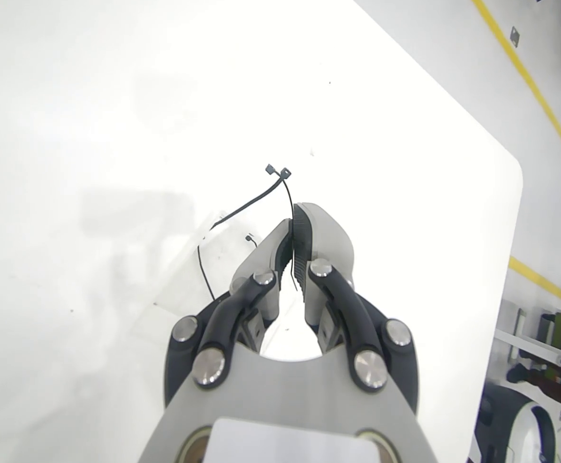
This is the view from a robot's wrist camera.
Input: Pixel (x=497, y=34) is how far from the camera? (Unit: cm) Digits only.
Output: 133.7
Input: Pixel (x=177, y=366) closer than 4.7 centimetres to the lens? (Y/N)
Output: N
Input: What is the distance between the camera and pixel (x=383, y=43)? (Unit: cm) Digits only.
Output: 23.7
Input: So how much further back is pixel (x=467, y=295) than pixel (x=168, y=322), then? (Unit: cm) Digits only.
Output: 16.9
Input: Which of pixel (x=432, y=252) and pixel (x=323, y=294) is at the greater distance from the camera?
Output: pixel (x=432, y=252)
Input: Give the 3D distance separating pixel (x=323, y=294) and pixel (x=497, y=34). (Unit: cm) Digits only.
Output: 246.7
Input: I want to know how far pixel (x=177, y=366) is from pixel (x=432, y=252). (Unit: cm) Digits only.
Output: 35.7
